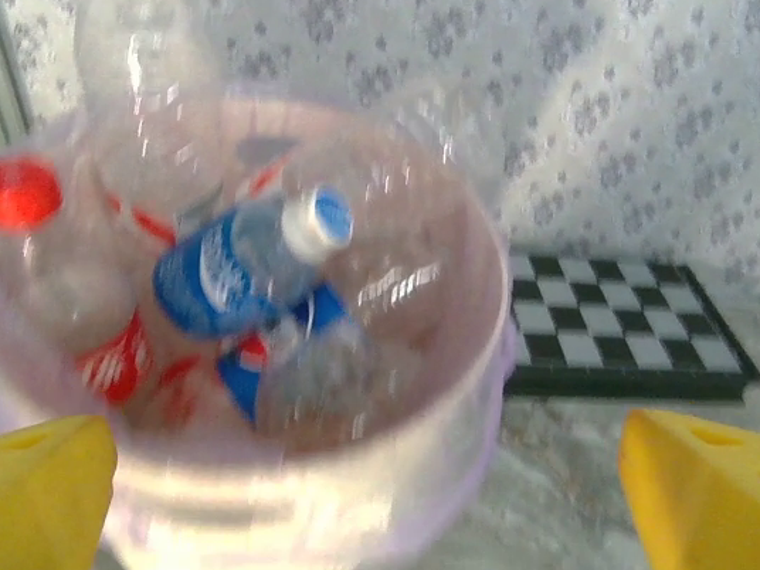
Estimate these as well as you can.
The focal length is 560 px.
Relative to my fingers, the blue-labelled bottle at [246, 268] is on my left.
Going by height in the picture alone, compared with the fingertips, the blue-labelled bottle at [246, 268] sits higher.
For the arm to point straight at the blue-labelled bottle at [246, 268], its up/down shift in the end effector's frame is 0.063 m down.
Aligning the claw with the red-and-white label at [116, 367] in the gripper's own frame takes 0.119 m left and 0.103 m down.
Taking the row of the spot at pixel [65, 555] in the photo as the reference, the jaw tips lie above it.
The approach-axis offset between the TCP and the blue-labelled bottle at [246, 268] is 0.174 m.
